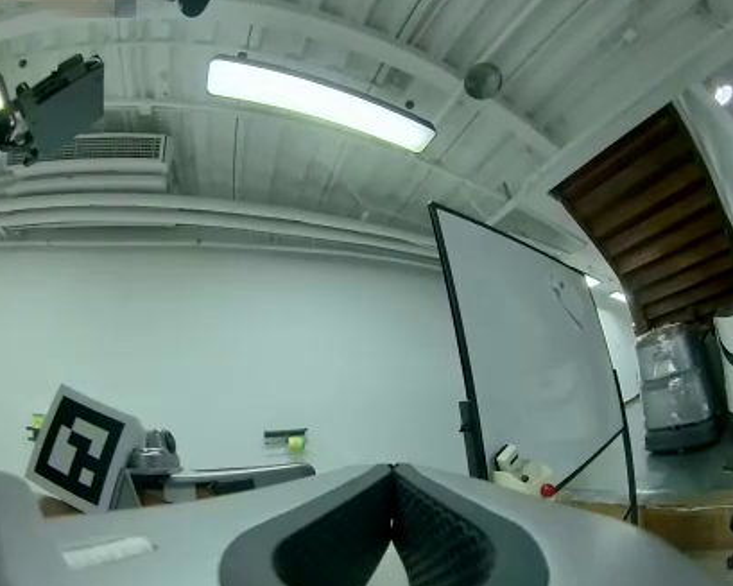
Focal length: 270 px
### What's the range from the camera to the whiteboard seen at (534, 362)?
It's about 71.3 cm away.

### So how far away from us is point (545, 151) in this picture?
Around 163.5 cm.

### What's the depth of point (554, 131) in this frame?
About 163.6 cm from the camera.

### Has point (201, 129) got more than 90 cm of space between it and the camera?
yep

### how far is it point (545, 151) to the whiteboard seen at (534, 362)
Straight line: 173.0 cm.

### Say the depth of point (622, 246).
Estimated at 193.8 cm.

